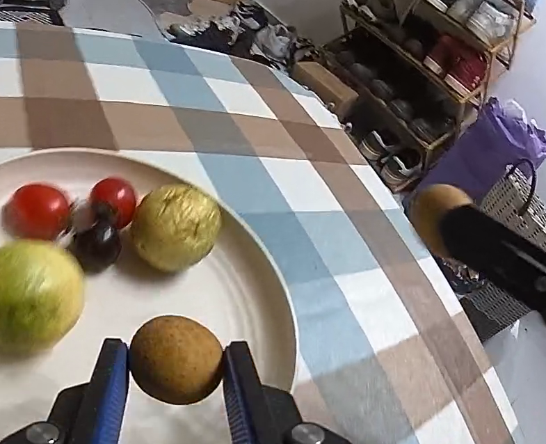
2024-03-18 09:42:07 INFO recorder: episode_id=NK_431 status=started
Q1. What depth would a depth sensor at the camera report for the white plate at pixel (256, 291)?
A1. Roughly 282 mm from the viewpoint.

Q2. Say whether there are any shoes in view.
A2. Yes, there are shoes.

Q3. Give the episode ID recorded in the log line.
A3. NK_431

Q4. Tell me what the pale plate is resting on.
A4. The plate is on a checked tablecloth.

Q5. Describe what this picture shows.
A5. A gripper holds a round brown object over a pale plate with several round, fruit-like items on a checked tablecloth, with shoes on a rack in the background.

